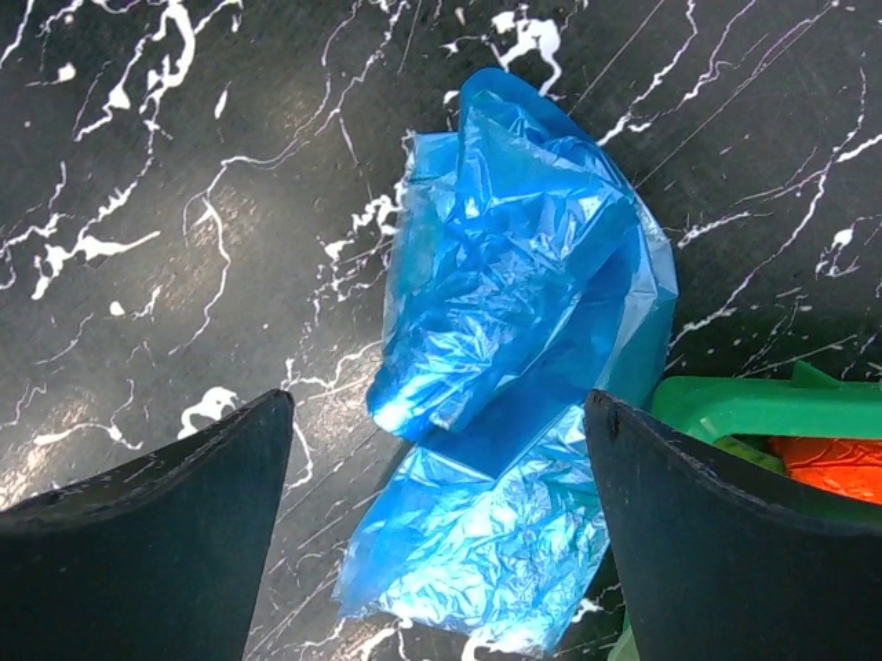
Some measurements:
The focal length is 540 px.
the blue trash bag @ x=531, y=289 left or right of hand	right
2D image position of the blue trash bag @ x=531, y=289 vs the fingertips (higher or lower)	higher
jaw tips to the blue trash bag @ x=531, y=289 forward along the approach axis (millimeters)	45
